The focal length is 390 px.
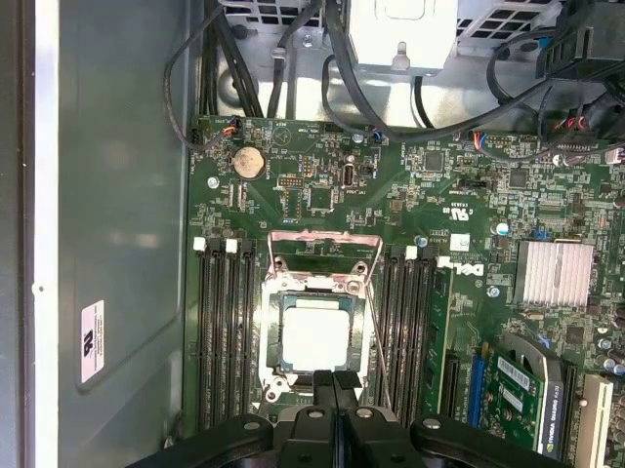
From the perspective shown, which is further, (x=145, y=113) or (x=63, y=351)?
(x=145, y=113)

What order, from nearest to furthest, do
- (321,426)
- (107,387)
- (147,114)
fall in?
(321,426) → (107,387) → (147,114)

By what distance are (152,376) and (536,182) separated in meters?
0.278

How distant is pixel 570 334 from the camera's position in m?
0.271

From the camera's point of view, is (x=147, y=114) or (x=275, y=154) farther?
(x=275, y=154)

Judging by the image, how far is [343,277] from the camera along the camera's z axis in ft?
0.865

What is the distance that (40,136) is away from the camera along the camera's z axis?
0.111 m

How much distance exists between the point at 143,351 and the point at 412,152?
20.7 centimetres

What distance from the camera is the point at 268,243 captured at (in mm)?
264

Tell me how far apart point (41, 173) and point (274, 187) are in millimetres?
161

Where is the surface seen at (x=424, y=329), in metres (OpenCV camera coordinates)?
(0.079, 0.062, 0.268)

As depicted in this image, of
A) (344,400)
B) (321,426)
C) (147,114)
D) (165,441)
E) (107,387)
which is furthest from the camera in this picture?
(165,441)

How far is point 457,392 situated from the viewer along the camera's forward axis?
27.6 centimetres

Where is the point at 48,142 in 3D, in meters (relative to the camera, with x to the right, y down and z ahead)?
(-0.077, -0.028, 0.112)

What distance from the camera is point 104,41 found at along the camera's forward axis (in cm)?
15.2

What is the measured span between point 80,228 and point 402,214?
0.631ft

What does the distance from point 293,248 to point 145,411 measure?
0.438 feet

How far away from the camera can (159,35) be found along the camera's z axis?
0.672 ft

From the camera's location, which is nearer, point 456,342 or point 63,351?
point 63,351

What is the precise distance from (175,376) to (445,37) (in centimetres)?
25.9

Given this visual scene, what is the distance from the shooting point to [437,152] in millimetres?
262

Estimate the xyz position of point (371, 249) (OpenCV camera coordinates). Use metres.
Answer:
(0.042, 0.006, 0.266)

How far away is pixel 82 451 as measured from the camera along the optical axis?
0.157m
